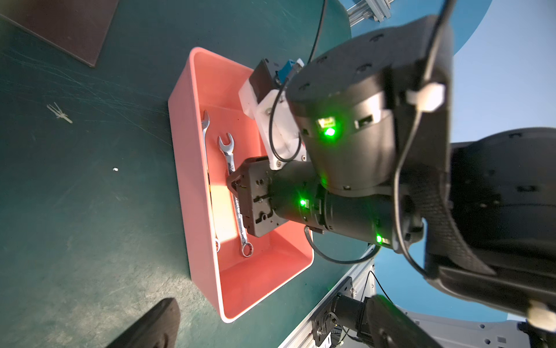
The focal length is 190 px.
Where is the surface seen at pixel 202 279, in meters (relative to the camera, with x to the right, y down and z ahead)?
(-0.075, 0.095, 0.200)

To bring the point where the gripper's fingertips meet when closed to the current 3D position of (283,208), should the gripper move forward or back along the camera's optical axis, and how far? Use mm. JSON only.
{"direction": "forward", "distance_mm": 88}

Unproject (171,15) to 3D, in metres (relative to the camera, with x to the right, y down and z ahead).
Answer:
(-0.119, -0.177, 0.223)

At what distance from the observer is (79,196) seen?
6.63 inches

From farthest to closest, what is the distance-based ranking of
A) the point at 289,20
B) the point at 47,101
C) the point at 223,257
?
the point at 289,20
the point at 223,257
the point at 47,101

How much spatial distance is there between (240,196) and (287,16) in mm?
358

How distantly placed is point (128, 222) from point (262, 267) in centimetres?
16.9

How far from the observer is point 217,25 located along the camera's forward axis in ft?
0.868

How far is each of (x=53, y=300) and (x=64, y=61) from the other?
7.26 inches

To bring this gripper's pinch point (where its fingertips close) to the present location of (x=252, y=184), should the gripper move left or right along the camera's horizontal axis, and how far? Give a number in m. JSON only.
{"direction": "left", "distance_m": 0.022}

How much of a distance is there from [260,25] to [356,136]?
325 millimetres

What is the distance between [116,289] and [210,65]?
0.716 feet

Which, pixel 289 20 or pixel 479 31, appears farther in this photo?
pixel 479 31

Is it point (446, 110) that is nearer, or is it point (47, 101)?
point (446, 110)

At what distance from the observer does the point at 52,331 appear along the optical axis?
15.7 centimetres

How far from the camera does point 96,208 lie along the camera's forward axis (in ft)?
0.578

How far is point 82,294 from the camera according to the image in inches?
6.67

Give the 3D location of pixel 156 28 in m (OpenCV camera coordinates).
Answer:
(-0.129, -0.155, 0.212)

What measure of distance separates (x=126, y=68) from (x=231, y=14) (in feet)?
0.564

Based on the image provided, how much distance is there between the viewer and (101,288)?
0.178 meters

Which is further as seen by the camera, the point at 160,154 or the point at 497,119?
the point at 497,119

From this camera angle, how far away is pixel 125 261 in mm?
191

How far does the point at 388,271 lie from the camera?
664 mm

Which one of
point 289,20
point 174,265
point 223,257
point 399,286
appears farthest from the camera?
point 399,286

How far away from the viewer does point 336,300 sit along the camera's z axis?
47.4cm

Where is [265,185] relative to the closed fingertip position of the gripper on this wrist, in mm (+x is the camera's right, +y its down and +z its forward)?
(-10, -46, 93)

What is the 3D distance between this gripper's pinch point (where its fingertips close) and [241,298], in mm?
139
